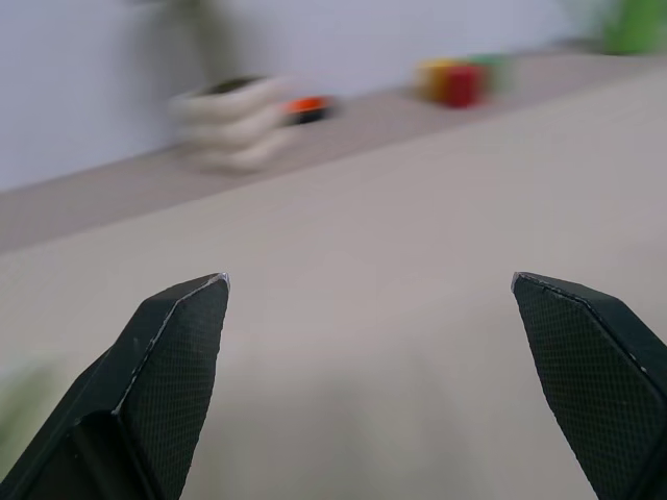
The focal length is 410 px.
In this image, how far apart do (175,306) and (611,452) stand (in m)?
0.08

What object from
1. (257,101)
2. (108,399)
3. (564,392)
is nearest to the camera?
(108,399)

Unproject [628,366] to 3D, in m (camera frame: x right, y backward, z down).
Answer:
(0.046, -0.063, 0.018)

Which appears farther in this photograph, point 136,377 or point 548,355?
point 548,355

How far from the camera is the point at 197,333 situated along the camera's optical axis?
0.08m

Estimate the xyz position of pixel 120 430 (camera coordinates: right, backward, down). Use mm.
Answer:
(-30, -57, 25)

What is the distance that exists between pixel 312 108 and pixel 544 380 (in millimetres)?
479

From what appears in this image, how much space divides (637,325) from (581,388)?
0.60 inches

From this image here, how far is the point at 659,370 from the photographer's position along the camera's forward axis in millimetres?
60

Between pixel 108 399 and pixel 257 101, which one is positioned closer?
pixel 108 399

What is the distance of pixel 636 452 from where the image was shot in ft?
0.20

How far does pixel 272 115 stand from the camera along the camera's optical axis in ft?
1.32

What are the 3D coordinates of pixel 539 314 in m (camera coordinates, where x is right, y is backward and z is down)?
(0.046, -0.090, 0.014)

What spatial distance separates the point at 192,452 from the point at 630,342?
3.08 inches

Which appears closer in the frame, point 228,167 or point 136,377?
point 136,377

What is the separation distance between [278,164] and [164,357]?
375mm

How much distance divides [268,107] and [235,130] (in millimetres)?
40

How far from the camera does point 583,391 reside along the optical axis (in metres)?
0.07

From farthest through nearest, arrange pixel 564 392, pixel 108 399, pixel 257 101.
pixel 257 101, pixel 564 392, pixel 108 399

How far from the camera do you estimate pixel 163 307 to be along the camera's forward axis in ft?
0.24

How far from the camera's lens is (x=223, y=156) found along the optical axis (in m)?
0.43

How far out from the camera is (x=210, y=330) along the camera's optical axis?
90 mm

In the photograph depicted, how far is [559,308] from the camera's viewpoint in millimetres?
82
